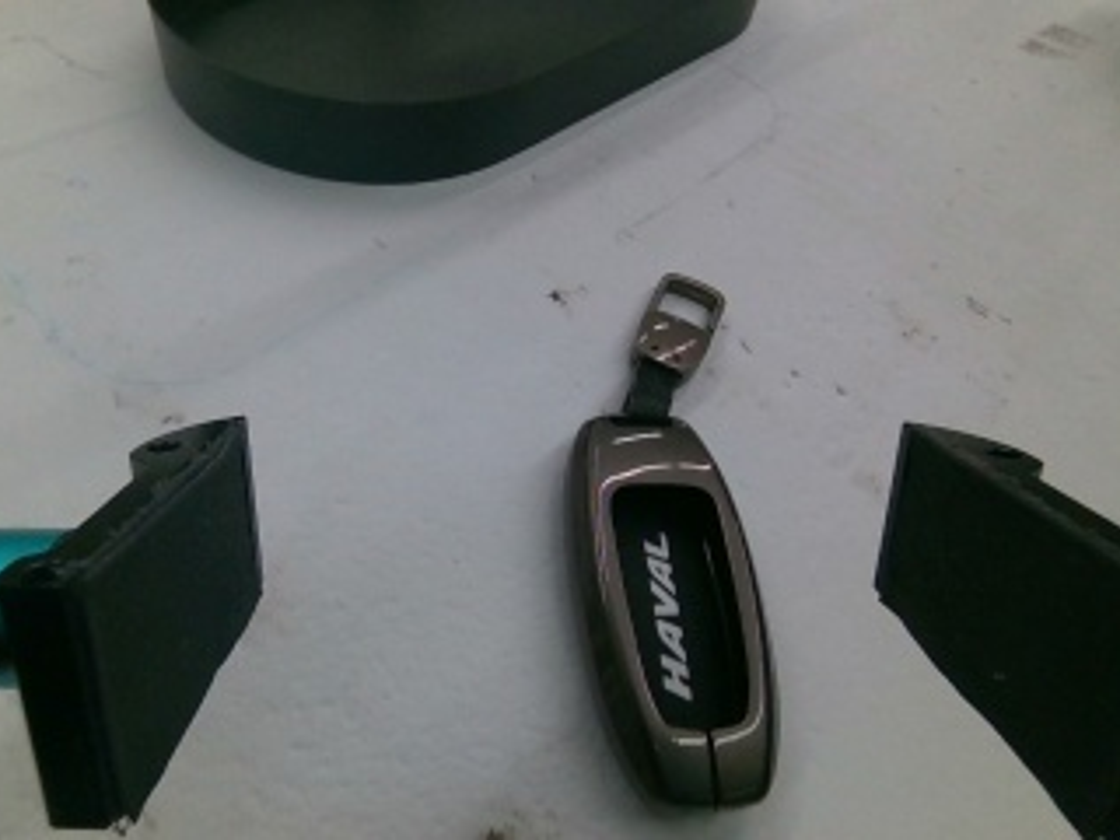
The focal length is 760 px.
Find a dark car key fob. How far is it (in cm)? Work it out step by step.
Position in the image: (666, 582)
Edges: (577, 558), (743, 535)
Size in pixels = sqrt((743 - 577)^2 + (558 - 535)^2) = 168 px
Real size ≈ 3.8 cm
Depth = focal length * real size / size in pixels = 760 * 3.8 / 168 = 17.2 cm
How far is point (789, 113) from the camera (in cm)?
31.1
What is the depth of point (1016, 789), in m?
0.162
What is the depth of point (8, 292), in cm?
20.6
